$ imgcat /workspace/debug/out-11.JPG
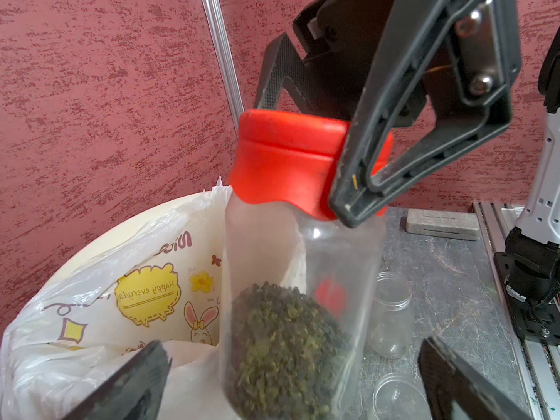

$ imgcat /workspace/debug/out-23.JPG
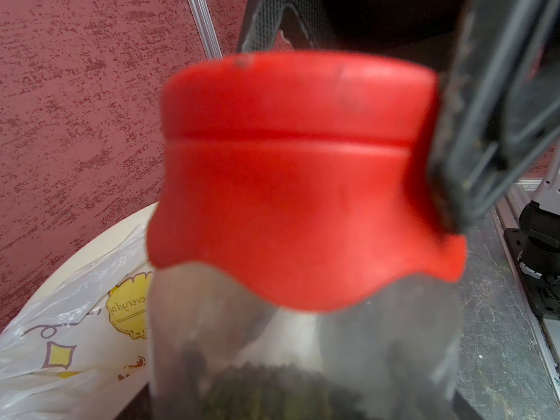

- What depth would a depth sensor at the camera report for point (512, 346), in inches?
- It's about 15.1 in away.
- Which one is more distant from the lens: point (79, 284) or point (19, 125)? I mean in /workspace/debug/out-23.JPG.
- The farther one is point (19, 125).
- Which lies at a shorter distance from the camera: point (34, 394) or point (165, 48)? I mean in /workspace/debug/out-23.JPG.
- Looks like point (34, 394).
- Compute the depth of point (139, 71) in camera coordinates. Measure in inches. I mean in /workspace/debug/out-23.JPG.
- Roughly 23.1 in from the viewpoint.
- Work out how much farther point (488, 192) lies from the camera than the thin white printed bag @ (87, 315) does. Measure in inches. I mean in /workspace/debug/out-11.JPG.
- Depth difference is 17.7 in.
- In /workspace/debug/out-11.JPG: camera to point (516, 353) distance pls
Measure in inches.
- 15.9 in, roughly.
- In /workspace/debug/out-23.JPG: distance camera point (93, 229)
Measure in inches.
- Looks like 20.4 in.
